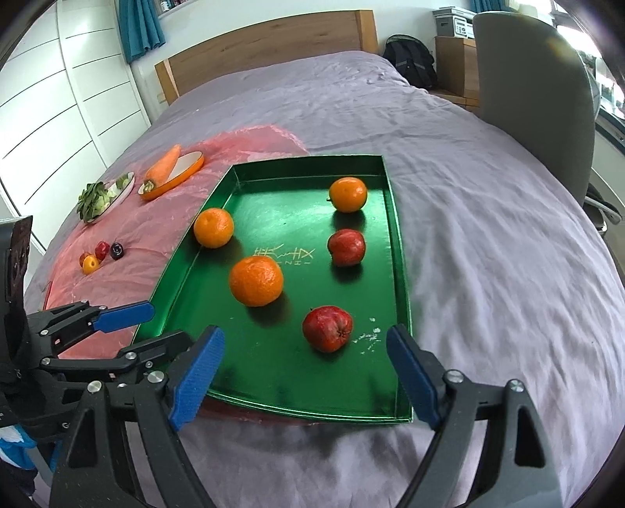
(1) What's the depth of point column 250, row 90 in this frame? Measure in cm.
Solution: 93.3 cm.
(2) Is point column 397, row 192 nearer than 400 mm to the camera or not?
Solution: Yes.
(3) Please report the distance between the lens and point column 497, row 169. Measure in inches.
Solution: 10.3 in.
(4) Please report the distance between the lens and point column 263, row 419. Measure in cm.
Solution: 13.8 cm.
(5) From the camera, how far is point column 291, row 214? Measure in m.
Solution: 0.276 m.
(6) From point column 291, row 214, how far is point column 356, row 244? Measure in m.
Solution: 0.105 m.
